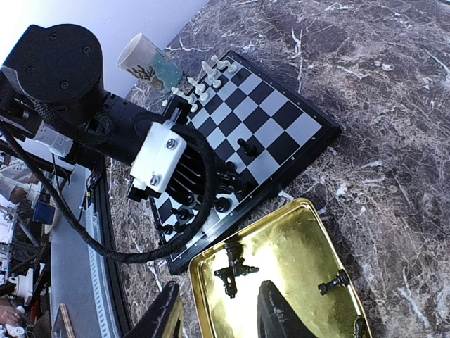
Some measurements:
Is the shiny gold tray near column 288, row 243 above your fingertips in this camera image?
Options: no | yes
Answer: yes
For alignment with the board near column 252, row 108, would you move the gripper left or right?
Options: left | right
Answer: right
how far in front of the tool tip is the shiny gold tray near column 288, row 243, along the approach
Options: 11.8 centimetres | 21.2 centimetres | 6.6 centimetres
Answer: 11.8 centimetres
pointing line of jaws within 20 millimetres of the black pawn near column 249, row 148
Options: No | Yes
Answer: No
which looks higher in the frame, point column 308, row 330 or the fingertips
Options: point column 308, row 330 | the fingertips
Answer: the fingertips
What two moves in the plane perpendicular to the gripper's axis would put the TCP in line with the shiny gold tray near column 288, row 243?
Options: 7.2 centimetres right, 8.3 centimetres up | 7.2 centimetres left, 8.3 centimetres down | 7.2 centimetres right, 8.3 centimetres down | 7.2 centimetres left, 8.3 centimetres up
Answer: 7.2 centimetres right, 8.3 centimetres down
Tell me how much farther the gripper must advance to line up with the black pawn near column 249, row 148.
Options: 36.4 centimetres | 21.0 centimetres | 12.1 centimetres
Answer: 21.0 centimetres
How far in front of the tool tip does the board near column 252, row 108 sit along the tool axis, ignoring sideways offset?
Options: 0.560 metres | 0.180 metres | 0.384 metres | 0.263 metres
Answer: 0.263 metres
